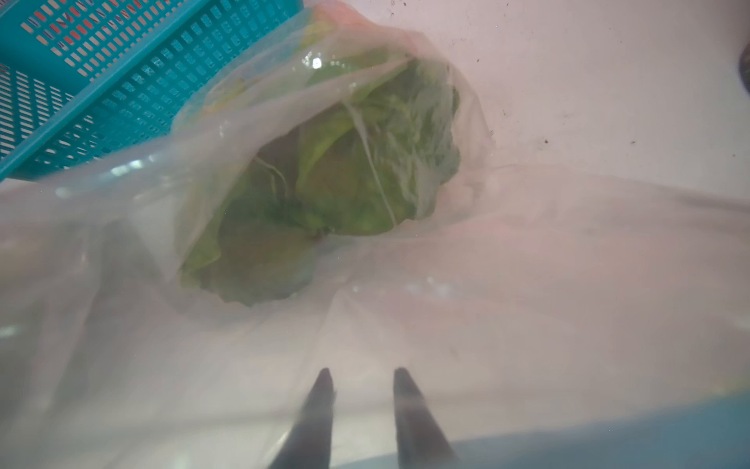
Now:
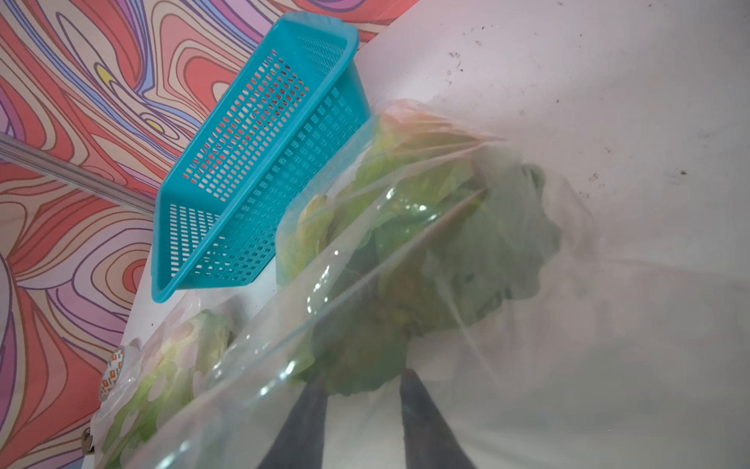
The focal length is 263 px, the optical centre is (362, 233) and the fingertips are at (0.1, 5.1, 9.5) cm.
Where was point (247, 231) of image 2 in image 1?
[129, 120]
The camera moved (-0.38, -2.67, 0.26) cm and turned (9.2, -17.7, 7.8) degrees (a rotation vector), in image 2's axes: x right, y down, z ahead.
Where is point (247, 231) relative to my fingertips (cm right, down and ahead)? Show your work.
Match in image 1: (129, 120)
Lens distortion: small, but non-square pixels can throw off triangulation
Depth ≈ 30.8 cm
Right of the camera = (x - centre x) × depth / focal length = (247 - 362) × 30.8 / 263 = -13.5 cm
Down from the camera = (y - centre y) × depth / focal length = (231 - 233) × 30.8 / 263 = -0.2 cm
Offset = (right, down, depth) - fingertips = (-13.5, -0.2, 30.8) - (0.1, 5.1, 9.5) = (-13.6, -5.3, 21.3) cm
Between the fingers? no
